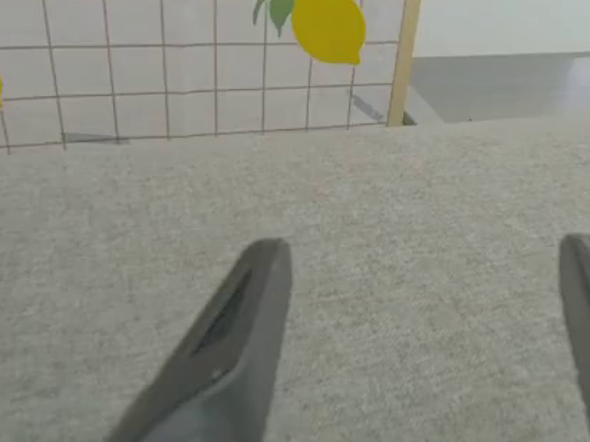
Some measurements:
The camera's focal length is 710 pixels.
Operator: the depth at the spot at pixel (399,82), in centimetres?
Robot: Depth: 77.5 cm.
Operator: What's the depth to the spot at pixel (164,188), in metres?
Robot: 0.210 m or so.
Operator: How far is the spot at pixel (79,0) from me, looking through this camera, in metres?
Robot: Roughly 0.649 m.
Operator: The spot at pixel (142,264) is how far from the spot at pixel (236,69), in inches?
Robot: That's roughly 22.3 in.
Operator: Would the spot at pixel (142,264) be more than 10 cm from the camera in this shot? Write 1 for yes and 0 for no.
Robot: 1
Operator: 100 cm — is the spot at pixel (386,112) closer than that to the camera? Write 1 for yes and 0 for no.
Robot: 1
